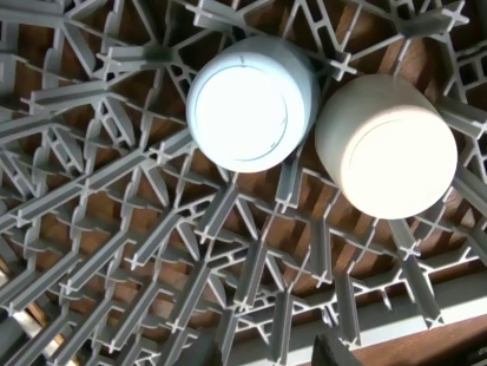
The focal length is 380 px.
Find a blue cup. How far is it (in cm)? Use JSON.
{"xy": [251, 100], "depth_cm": 17.5}
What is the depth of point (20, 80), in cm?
28.8
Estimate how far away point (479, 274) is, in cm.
31.2
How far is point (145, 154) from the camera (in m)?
0.287
